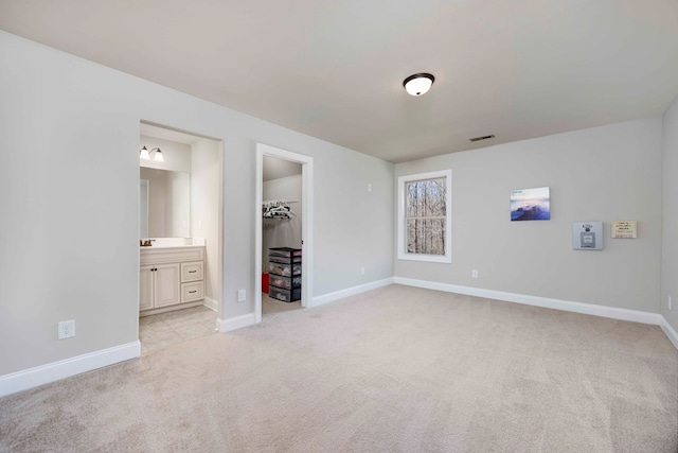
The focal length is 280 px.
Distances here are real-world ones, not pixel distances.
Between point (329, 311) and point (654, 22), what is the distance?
379cm

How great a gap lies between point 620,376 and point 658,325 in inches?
74.4

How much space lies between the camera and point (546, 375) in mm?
2168

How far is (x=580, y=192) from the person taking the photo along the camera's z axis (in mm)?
3762

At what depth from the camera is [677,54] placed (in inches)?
83.1

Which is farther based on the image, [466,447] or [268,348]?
[268,348]

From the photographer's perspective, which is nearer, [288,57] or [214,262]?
[288,57]

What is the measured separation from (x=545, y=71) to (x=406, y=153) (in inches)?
103

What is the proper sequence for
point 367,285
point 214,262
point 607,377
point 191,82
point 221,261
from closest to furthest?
point 607,377 < point 191,82 < point 221,261 < point 214,262 < point 367,285

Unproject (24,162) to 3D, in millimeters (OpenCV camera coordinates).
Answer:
(-2204, -446, 1982)

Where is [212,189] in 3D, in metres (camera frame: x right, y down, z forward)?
(-1.74, -0.51, 3.88)

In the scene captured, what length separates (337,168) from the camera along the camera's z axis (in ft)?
14.6

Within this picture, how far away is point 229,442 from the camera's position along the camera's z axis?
1.48 meters

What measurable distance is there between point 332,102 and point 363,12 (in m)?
1.23

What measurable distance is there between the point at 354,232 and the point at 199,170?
2549mm

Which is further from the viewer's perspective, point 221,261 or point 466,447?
point 221,261

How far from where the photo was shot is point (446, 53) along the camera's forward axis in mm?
2113

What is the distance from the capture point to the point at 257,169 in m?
3.31

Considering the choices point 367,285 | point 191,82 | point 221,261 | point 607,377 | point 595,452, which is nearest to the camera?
point 595,452

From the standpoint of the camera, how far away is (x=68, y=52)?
215 centimetres

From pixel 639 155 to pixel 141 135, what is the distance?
6295 mm

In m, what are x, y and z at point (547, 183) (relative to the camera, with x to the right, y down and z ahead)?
(2.95, -0.62, 4.01)

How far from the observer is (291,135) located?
3.78 metres
